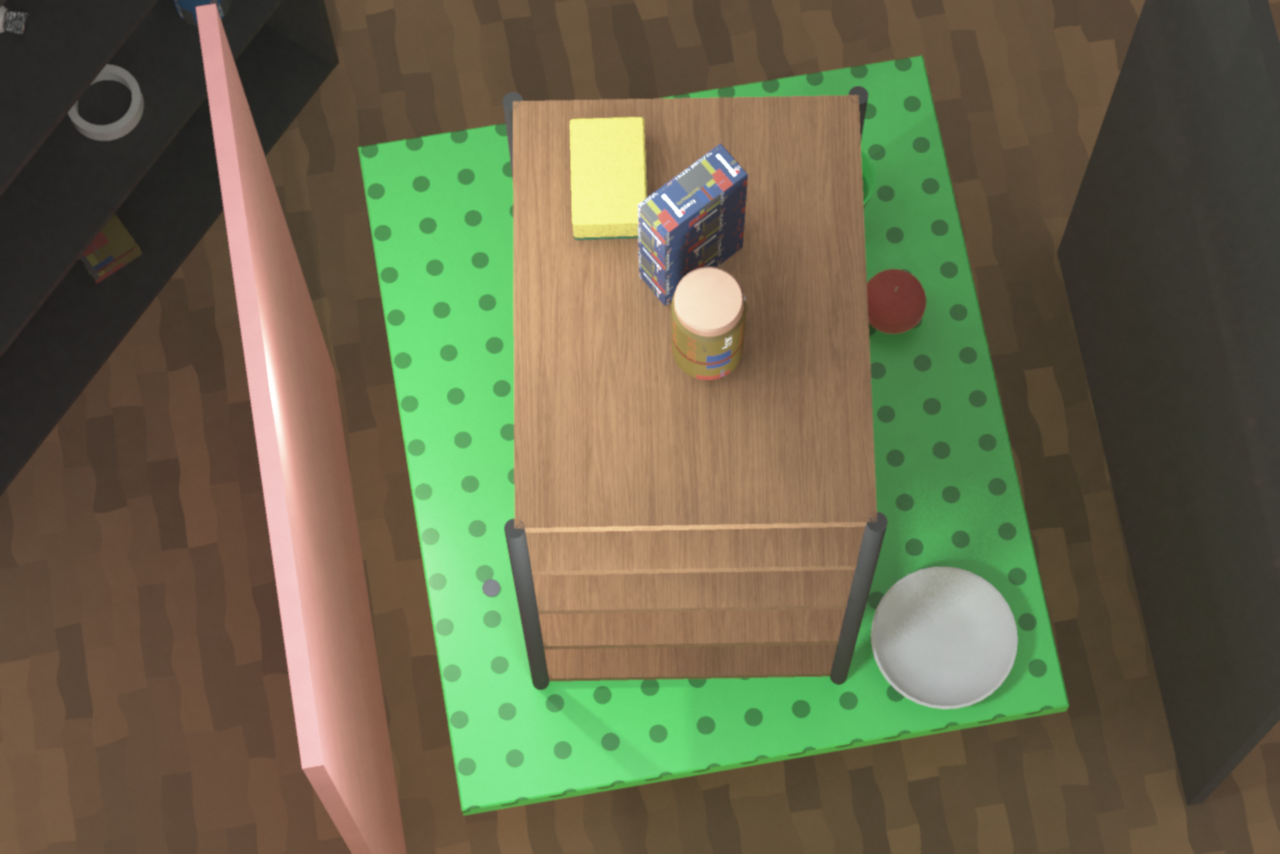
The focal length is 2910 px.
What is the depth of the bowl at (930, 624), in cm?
308.9
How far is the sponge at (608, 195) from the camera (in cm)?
266.8
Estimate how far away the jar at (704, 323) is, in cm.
251.1
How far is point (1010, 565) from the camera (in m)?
3.149
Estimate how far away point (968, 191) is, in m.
4.100
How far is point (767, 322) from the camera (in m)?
2.612
